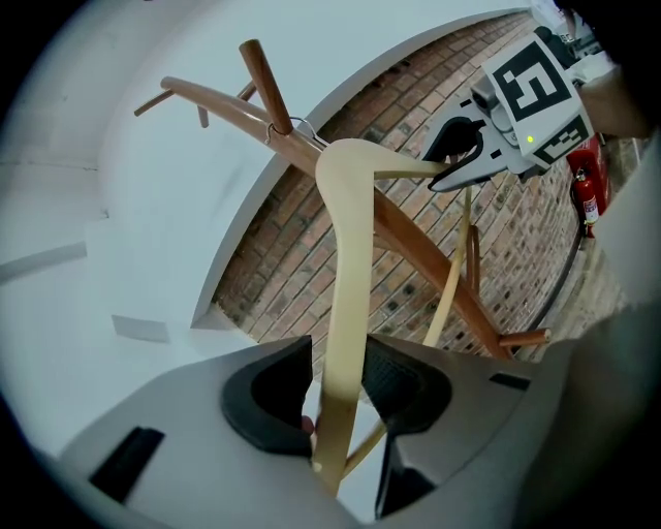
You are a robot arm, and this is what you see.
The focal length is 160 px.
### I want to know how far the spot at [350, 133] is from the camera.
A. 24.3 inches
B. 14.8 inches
B. 14.8 inches

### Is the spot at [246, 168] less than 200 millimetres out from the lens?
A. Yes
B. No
B. No

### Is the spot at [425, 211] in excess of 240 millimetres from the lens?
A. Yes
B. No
A. Yes

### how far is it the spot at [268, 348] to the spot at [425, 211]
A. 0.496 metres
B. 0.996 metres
A. 0.496 metres

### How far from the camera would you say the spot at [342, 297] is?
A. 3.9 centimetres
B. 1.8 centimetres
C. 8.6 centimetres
C. 8.6 centimetres

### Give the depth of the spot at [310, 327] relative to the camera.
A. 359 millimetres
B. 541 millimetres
B. 541 millimetres

